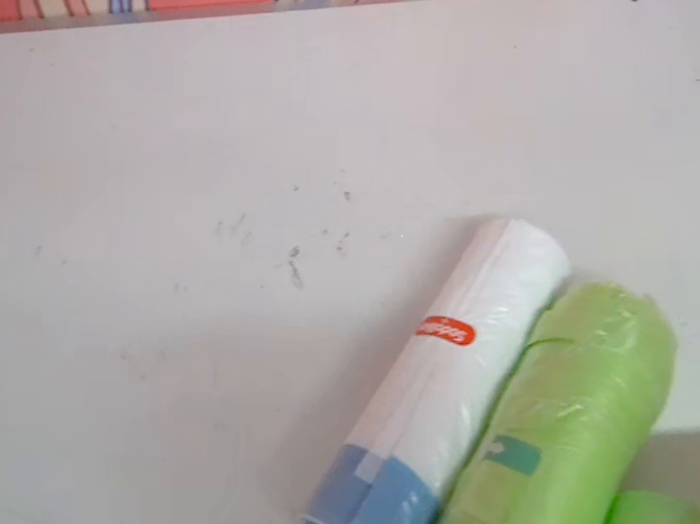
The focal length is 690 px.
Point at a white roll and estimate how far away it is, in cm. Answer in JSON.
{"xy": [450, 373], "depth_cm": 25.9}
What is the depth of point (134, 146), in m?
0.404
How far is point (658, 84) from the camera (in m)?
0.410
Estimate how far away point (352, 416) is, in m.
0.294
